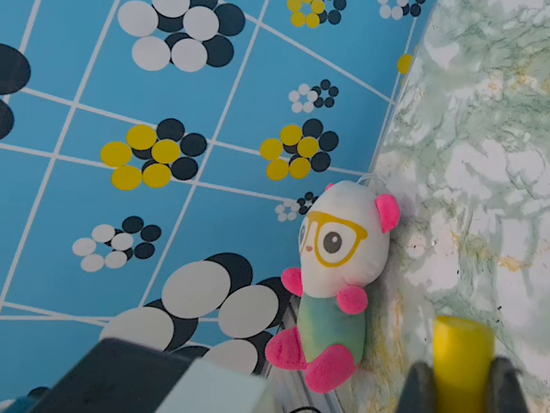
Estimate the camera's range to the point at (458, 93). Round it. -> 45 cm
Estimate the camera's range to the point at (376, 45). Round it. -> 59 cm
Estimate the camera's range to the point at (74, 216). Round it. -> 60 cm
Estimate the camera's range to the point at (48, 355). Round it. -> 66 cm
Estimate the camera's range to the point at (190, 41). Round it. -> 55 cm
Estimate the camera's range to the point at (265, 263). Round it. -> 69 cm
